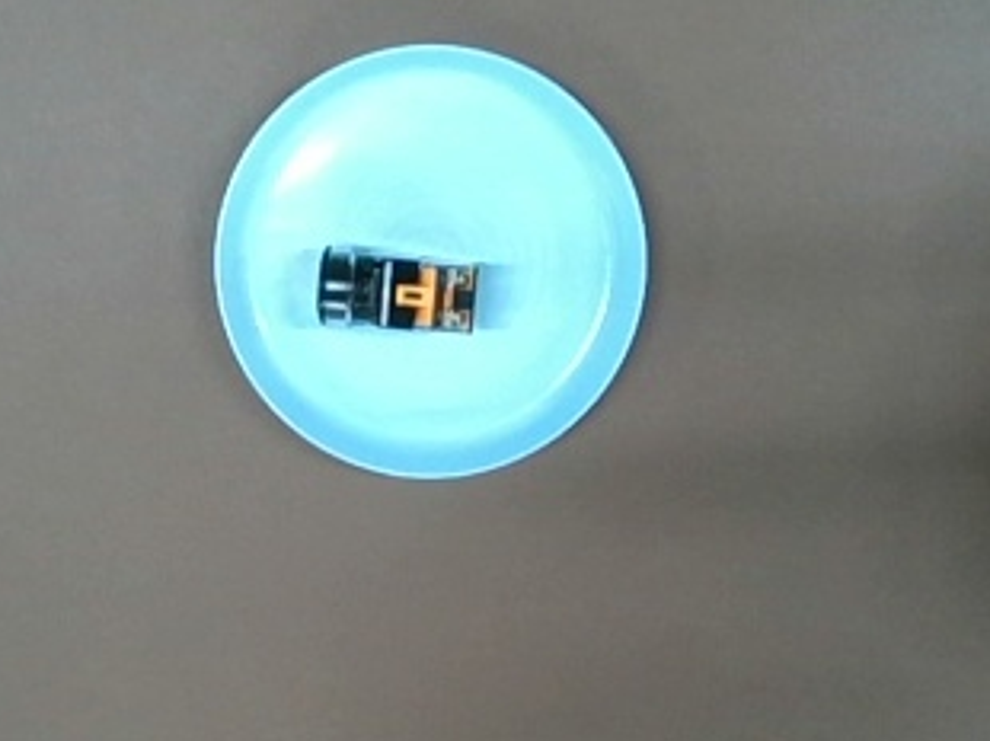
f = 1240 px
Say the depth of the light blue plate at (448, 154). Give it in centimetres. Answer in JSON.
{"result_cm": 53.4}

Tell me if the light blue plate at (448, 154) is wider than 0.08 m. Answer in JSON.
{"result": true}

